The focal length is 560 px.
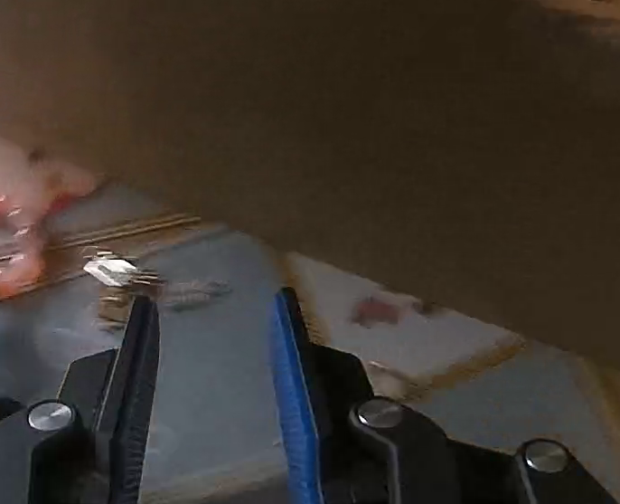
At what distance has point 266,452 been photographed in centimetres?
13.4

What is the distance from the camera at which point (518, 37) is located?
64mm

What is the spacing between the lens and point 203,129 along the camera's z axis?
115 millimetres

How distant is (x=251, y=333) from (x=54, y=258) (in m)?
0.067

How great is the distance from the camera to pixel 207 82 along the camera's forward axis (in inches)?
3.90

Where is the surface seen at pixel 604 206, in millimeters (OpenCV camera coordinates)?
(50, -6, 84)

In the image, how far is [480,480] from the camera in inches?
3.02

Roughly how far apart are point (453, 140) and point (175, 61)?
2.05 inches

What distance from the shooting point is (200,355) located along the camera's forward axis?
14.7 centimetres

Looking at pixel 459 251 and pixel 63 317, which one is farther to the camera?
pixel 63 317

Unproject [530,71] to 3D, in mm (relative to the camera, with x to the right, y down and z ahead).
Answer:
(30, -23, 68)

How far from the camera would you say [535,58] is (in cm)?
6.5

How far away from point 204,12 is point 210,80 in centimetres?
1.8

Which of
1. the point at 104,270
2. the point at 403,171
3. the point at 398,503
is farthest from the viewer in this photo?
the point at 104,270

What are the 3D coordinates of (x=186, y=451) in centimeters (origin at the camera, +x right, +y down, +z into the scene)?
(-3.0, 5.1, 13.4)

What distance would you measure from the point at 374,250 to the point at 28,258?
10.8cm

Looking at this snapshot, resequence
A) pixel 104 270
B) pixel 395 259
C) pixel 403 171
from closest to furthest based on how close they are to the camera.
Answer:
pixel 403 171 → pixel 395 259 → pixel 104 270

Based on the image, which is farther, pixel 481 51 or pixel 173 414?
pixel 173 414

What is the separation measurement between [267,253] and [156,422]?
57mm

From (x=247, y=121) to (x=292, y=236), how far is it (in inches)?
1.80

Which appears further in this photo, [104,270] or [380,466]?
[104,270]

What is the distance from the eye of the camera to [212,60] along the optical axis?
3.63 inches

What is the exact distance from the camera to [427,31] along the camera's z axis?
6.9 cm
